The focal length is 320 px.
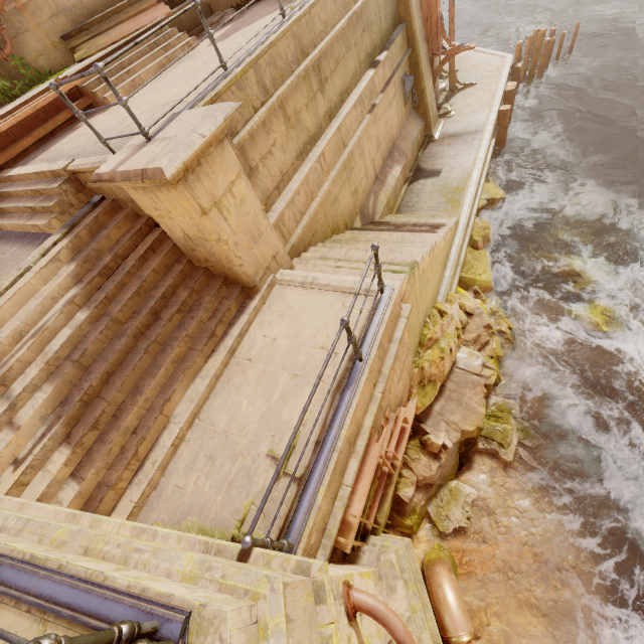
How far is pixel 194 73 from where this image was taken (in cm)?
657

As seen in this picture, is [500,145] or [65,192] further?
[500,145]

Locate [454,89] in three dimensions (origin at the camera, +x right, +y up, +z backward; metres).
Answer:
(6.03, 10.62, -14.68)

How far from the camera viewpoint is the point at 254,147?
19.1ft

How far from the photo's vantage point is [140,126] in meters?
4.14

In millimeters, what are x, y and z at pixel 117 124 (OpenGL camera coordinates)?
(-3920, 3785, -6164)

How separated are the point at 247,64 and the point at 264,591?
6829 millimetres

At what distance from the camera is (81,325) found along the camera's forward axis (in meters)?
4.75

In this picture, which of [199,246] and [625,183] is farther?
[625,183]

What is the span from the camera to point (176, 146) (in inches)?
150

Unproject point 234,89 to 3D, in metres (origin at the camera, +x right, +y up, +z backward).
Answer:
(-1.42, 3.80, -5.26)

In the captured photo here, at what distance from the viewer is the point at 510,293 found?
10336mm

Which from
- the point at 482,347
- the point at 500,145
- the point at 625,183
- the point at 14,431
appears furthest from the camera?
the point at 500,145

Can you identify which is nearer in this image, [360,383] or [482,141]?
[360,383]

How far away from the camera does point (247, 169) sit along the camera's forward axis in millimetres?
5766

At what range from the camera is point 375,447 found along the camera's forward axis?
15.7 ft

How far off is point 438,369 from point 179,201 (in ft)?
20.0

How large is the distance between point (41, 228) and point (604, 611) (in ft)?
39.3

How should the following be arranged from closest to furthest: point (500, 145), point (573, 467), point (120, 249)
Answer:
1. point (120, 249)
2. point (573, 467)
3. point (500, 145)

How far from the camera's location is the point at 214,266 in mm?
5359

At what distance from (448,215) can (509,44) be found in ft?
66.5

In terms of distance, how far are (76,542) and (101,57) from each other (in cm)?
1025

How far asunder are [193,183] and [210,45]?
20.6 feet
